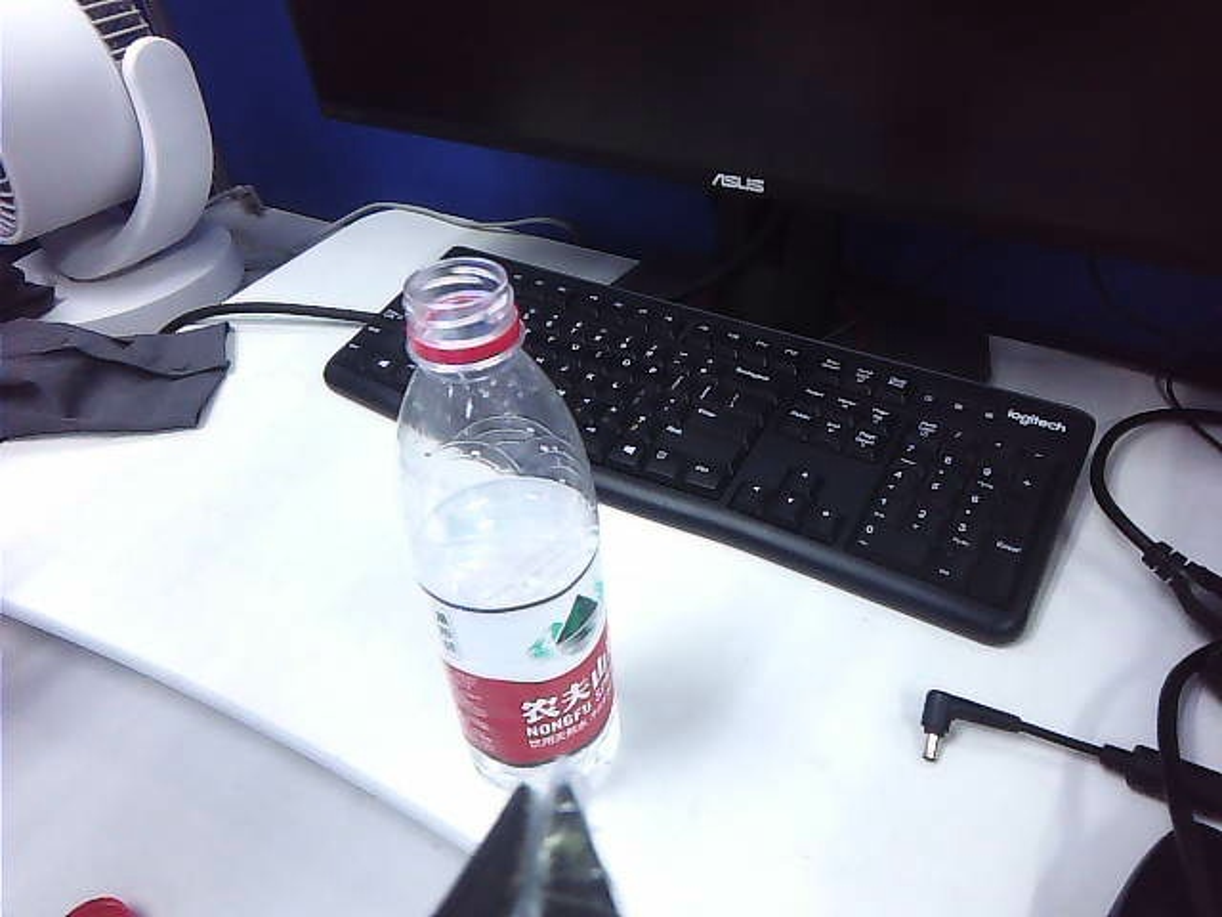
Query: Looking at the bottle, how wide is it?
A: 6 cm B: 4 cm
Result: A
Query: Would you say the loose plug or the bottle is farther from the camera?
A: the bottle B: the loose plug
Result: B
